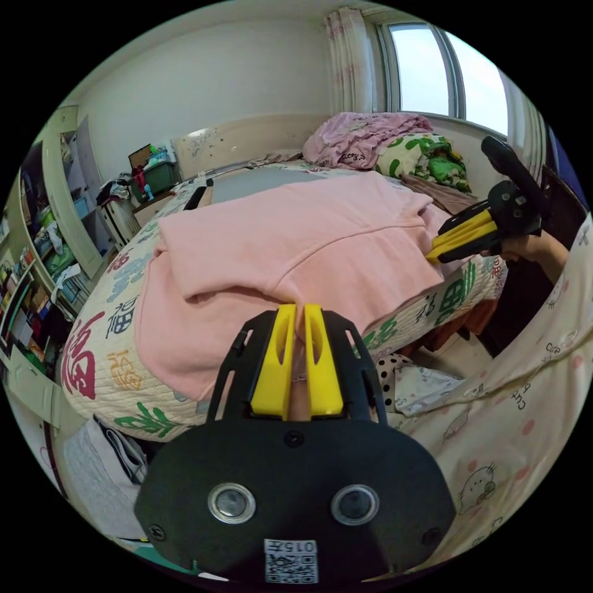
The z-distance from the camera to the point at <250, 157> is 86.6 inches.
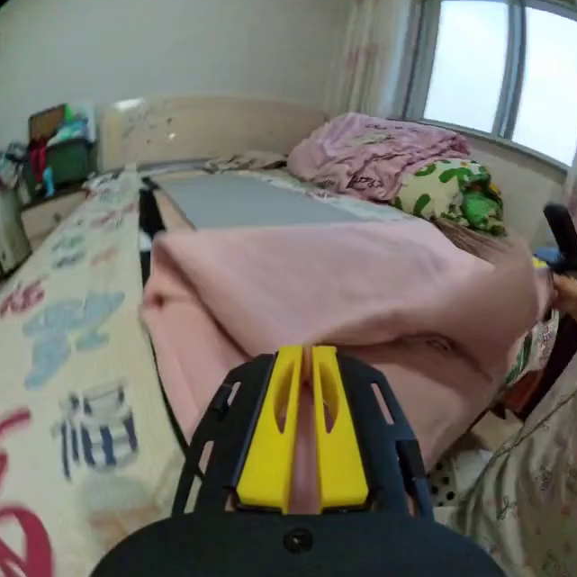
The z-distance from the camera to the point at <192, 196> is 42.6 inches.
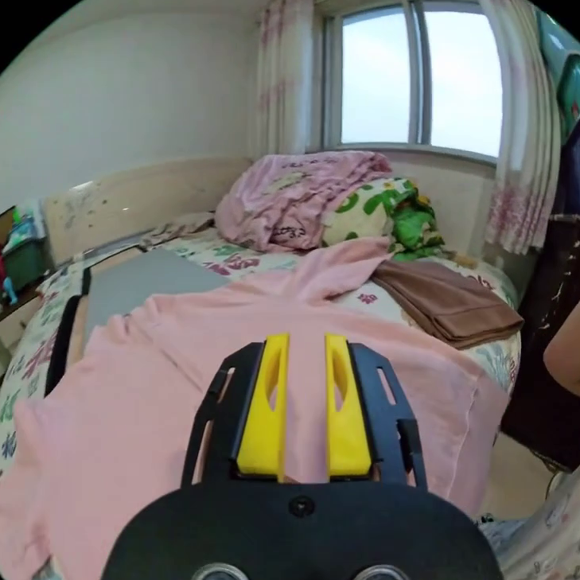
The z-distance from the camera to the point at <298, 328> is 22.3 inches.
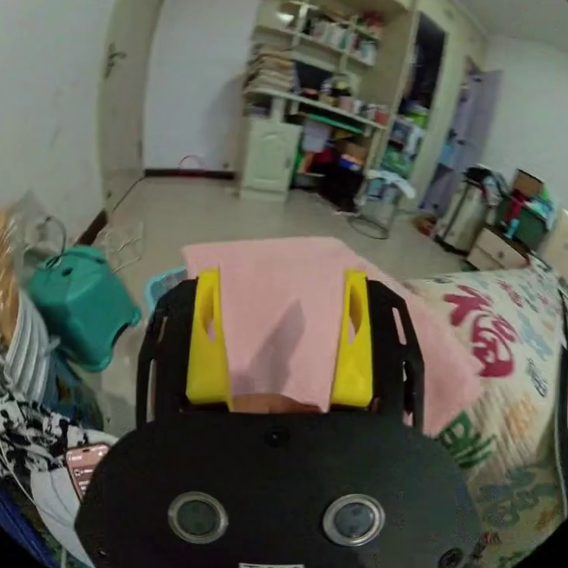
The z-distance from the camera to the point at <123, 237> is 59.2 inches.
